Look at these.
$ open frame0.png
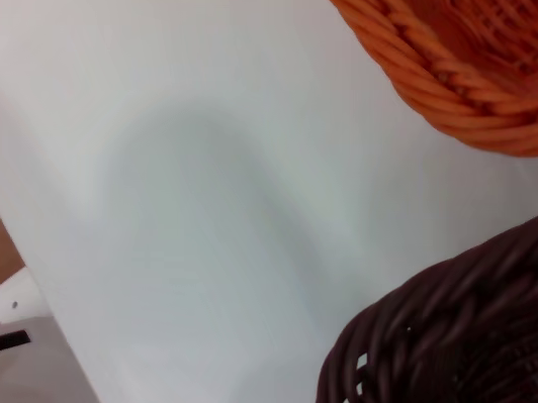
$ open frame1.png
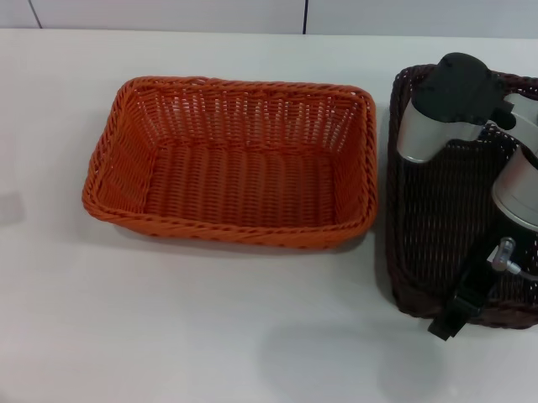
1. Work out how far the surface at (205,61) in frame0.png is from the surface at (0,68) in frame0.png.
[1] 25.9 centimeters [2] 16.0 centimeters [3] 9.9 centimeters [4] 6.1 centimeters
[3] 9.9 centimeters
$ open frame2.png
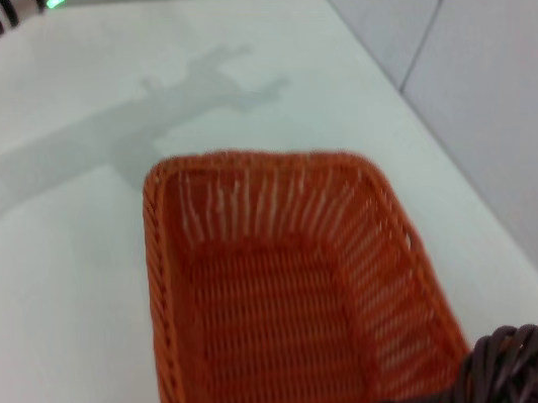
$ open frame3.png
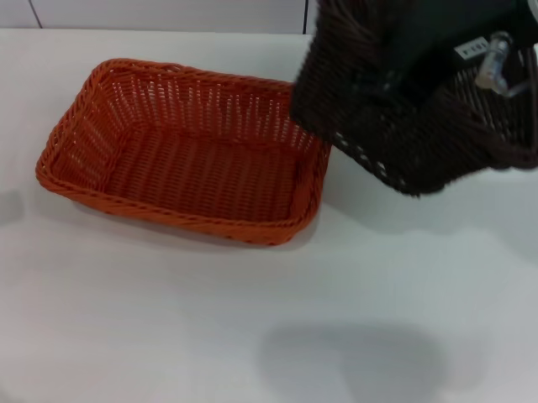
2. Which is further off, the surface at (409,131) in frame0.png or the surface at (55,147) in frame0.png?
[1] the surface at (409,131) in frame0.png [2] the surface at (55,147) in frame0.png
[2] the surface at (55,147) in frame0.png
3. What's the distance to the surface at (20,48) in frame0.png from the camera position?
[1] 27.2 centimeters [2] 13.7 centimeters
[1] 27.2 centimeters
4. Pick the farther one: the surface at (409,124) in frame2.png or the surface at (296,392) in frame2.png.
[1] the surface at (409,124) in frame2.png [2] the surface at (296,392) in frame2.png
[1] the surface at (409,124) in frame2.png
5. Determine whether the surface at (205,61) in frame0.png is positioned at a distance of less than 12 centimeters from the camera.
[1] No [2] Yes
[1] No
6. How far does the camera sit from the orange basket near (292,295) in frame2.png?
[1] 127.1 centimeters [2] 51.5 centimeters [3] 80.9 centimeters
[2] 51.5 centimeters
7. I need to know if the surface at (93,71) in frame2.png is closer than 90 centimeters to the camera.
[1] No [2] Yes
[2] Yes
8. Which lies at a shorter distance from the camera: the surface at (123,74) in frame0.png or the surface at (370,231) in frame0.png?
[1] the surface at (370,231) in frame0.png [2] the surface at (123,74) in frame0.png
[1] the surface at (370,231) in frame0.png
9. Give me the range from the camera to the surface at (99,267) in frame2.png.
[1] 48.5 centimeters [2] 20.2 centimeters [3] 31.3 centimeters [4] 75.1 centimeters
[1] 48.5 centimeters
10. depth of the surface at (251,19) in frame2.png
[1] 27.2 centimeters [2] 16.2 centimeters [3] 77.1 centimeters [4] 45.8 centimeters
[3] 77.1 centimeters
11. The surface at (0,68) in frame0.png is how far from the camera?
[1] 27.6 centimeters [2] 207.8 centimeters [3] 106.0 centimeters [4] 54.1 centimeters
[1] 27.6 centimeters
